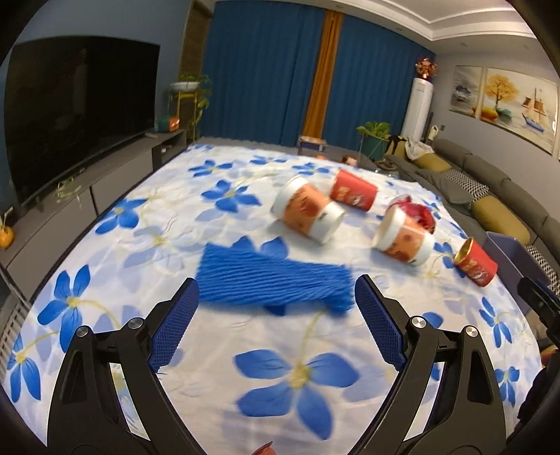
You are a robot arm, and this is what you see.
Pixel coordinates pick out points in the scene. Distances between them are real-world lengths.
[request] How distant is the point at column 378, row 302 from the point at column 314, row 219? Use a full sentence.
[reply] The point at column 378, row 302 lies at a distance from the point at column 314, row 219 of about 0.19 m.
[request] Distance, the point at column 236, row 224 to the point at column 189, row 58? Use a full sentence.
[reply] Taking depth into account, the point at column 236, row 224 and the point at column 189, row 58 are 3.09 m apart.
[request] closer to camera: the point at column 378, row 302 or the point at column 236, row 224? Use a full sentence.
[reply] Depth-wise, of the point at column 378, row 302 and the point at column 236, row 224, the nearer is the point at column 378, row 302.
